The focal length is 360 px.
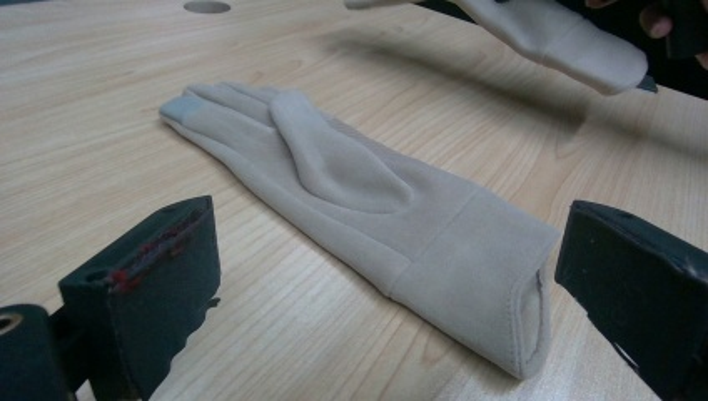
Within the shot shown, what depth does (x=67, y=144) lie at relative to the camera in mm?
203

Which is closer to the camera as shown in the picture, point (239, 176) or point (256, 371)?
point (256, 371)

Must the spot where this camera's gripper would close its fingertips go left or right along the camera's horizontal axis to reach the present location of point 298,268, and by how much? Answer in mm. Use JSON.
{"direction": "left", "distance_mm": 34}

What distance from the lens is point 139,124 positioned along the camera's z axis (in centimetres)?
22.5

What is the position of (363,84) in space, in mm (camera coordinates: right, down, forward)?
(7, -97, 302)

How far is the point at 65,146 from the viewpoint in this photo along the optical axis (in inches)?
7.94

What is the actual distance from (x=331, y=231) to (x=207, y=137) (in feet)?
0.331

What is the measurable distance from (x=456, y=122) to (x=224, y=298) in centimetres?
20.6

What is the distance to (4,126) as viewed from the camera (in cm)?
20.8

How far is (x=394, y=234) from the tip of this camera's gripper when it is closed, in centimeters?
6.5

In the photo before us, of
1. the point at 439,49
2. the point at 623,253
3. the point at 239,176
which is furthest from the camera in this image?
the point at 439,49

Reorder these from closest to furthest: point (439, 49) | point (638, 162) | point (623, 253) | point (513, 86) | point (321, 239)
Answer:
point (623, 253) → point (321, 239) → point (638, 162) → point (513, 86) → point (439, 49)

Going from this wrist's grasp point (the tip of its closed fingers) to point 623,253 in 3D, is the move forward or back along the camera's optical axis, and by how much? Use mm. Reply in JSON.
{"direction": "back", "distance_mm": 44}

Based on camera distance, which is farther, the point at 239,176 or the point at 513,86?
the point at 513,86

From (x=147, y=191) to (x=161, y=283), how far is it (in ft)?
0.446

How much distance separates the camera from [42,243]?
15.4 cm

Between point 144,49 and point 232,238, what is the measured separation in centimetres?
23.4

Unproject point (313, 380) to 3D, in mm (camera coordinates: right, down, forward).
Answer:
(-14, 63, 126)

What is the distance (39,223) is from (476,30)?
0.470 metres

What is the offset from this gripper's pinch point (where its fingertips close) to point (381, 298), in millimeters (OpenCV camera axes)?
(2, 34, 40)

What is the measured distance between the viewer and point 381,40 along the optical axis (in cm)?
38.5

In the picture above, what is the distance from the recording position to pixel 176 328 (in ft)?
0.240

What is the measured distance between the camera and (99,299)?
0.185ft

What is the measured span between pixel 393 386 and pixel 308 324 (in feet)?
0.127

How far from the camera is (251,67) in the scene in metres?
0.302

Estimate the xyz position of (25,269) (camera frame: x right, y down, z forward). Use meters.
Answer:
(-0.131, 0.028, 0.144)
